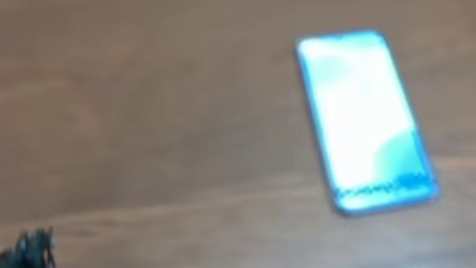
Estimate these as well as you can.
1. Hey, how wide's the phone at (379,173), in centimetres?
Approximately 7.8 centimetres.
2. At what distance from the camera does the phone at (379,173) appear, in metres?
Approximately 0.408 metres.
